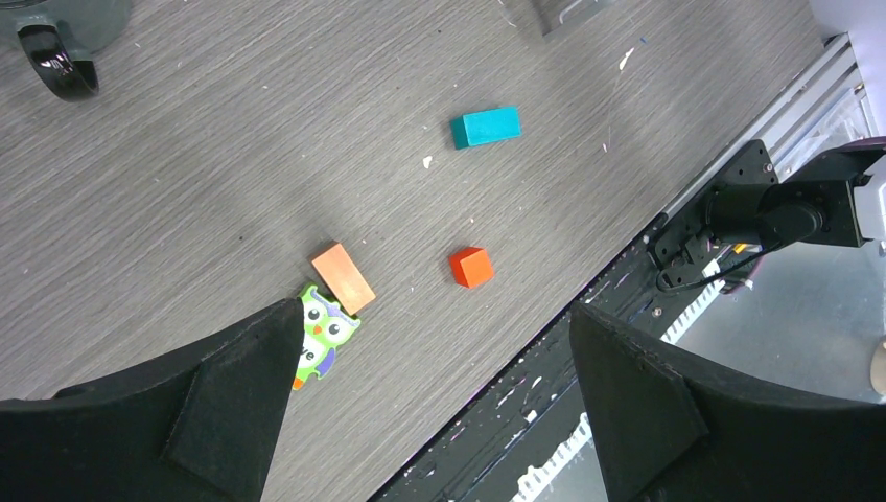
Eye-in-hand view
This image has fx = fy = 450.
### Which sideways direction is away from the teal block at [490, 126] for the gripper, left or right?
left

### Measured from the camera's view, what's the offset of the teal block at [490, 126] from the dark mug at [63, 28] in left/right, up/down and forward/back? Answer in centimetres. Roughly is fine.
23 centimeters right, then 1 centimeter down, then 13 centimeters forward

